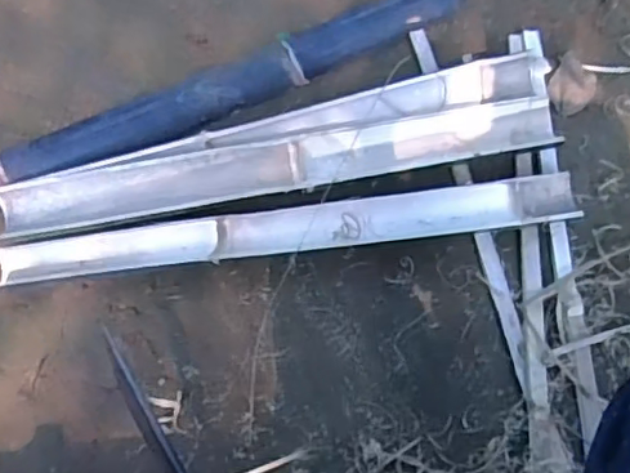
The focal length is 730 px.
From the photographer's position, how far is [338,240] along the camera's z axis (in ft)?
3.73

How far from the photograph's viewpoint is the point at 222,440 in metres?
1.05

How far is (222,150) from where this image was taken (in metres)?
1.20

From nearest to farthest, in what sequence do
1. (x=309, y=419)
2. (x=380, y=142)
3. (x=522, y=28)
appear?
(x=309, y=419), (x=380, y=142), (x=522, y=28)

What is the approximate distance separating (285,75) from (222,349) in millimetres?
511

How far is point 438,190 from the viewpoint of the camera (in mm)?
1151

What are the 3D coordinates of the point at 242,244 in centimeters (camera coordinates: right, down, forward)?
(-10.8, 1.2, 115.2)

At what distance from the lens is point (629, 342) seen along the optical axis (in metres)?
1.02

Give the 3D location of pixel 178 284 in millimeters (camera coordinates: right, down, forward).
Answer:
(-209, 75, 1175)

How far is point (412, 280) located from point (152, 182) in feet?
1.48

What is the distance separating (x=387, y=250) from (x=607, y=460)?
72.1 centimetres

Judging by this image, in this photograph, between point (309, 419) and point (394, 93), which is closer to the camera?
point (309, 419)

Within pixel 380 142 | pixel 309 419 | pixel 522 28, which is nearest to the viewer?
pixel 309 419

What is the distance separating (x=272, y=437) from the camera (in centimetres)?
103.9

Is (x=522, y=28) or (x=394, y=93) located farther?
(x=522, y=28)

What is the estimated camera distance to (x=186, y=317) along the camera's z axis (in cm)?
115.3

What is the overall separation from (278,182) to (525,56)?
0.49m

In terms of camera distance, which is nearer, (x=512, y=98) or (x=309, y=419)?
(x=309, y=419)

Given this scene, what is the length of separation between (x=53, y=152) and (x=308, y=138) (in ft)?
1.44

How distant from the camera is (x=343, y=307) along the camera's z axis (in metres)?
1.12

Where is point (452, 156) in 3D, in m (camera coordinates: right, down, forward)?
(0.232, -0.133, 1.189)

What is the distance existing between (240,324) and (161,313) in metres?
0.13

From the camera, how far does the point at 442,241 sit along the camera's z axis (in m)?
1.14
